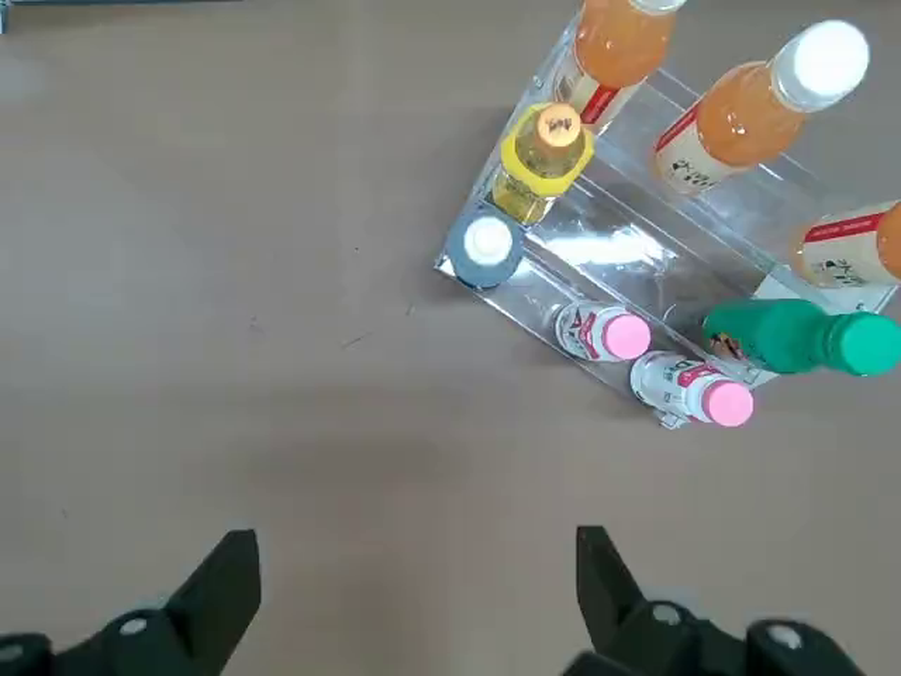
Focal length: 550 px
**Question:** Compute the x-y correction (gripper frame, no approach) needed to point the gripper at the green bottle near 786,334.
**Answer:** right: 276 millimeters; up: 27 millimeters

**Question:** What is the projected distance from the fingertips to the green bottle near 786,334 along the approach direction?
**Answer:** around 286 millimeters

